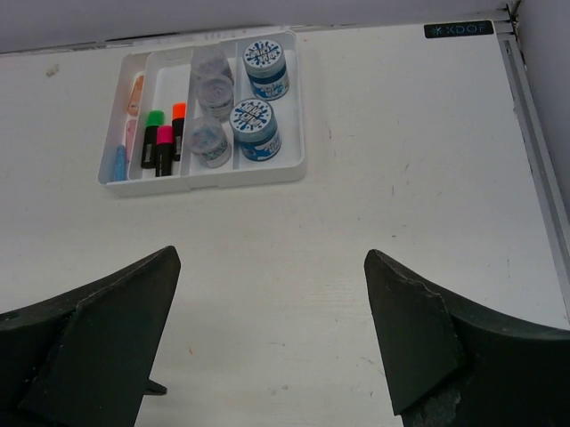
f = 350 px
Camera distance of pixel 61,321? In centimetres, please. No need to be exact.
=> Roughly 7 centimetres from the viewpoint.
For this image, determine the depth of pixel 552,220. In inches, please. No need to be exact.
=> Pixel 552,220 sits about 18 inches away.
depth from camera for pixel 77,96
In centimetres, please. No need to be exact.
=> It's roughly 65 centimetres from the lens.
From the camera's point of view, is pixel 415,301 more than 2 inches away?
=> yep
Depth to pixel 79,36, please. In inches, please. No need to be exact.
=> About 28 inches.
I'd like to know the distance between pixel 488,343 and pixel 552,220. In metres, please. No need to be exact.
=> ~0.51 metres
